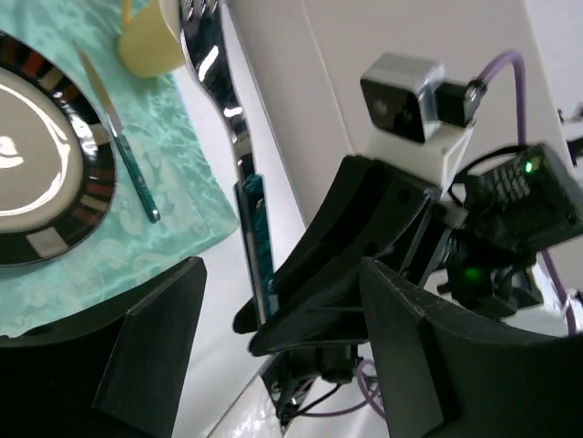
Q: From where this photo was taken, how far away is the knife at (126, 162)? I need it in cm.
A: 44.1
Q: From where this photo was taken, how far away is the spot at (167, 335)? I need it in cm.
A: 10.5
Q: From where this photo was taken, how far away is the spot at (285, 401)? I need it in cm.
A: 60.1
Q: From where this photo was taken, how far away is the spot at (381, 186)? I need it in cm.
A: 21.3
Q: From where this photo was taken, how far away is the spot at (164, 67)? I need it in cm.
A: 47.6
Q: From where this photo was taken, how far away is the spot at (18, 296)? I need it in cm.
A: 31.0
